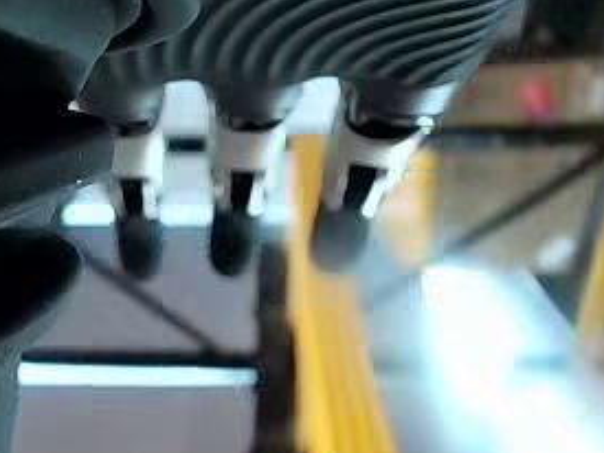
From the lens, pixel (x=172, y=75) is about 110 mm away.
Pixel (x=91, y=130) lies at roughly 72 mm from the camera.
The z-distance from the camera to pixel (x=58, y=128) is 68 mm.
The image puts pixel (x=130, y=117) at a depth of 155 mm.
